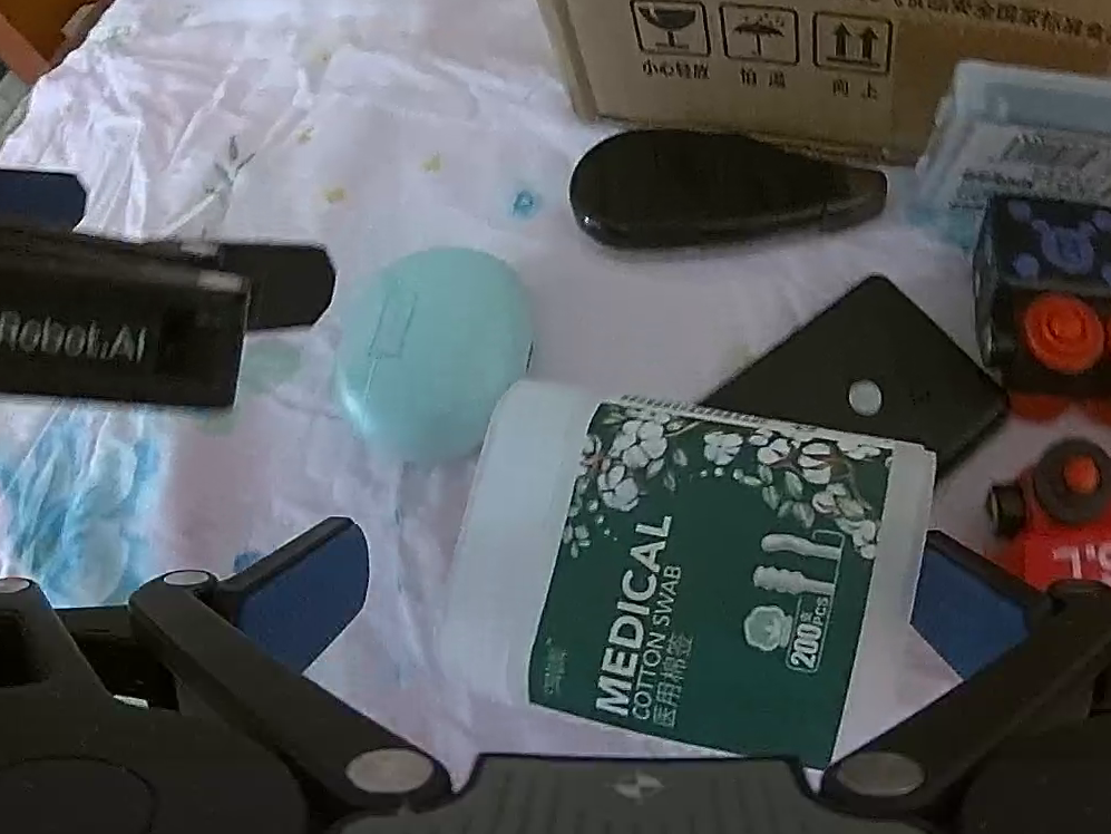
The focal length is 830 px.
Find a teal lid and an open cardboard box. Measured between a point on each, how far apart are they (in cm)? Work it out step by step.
Teal lid: pixel (432, 356), depth ≈ 19.7 cm
Open cardboard box: pixel (978, 21), depth ≈ 17.8 cm
Difference in the image plane ≈ 15.5 cm
Depth difference = 19.7 − 17.8 = 1.9 cm
Straight-line distance = √(difference in the image plane² + depth difference²) = √(15.5² + 1.9²) = 15.6 cm
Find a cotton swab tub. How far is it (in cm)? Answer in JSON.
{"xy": [700, 568], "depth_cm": 11.7}
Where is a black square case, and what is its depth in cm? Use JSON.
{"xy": [873, 395], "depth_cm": 18.8}
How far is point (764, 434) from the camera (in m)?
0.12
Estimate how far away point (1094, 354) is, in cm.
16.5
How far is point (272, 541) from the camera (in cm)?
19.9
